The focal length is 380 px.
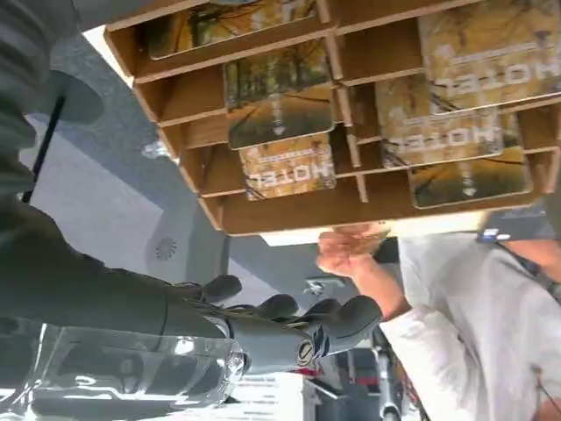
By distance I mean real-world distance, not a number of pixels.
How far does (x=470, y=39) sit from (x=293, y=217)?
5.75 inches

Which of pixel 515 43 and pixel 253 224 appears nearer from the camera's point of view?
pixel 515 43

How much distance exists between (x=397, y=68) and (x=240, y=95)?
0.270 ft

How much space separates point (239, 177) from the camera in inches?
10.00

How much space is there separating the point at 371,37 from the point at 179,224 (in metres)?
1.26

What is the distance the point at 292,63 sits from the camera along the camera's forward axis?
0.20 meters

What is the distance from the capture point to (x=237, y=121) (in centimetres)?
20.6

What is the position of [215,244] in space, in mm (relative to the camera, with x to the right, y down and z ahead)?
(-248, 128, 1447)

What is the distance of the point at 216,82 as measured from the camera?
8.70 inches

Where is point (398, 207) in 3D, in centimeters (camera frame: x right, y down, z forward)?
(7.6, -0.2, 24.2)

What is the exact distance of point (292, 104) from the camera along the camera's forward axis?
0.649 ft

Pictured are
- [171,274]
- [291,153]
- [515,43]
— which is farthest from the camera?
[171,274]

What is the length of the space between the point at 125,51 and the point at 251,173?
0.10 m

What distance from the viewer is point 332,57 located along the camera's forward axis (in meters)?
0.19

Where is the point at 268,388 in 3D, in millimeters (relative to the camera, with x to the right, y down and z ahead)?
(-156, 2344, 4950)

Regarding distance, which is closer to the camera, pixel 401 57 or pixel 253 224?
pixel 401 57

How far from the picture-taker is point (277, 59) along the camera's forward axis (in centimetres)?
20.1

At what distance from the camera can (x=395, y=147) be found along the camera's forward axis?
0.671 feet

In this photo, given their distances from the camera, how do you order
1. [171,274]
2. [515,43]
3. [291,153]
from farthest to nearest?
[171,274]
[291,153]
[515,43]

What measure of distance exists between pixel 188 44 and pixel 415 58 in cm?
11.7

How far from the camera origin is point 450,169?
207 millimetres

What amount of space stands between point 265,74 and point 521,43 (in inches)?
4.80
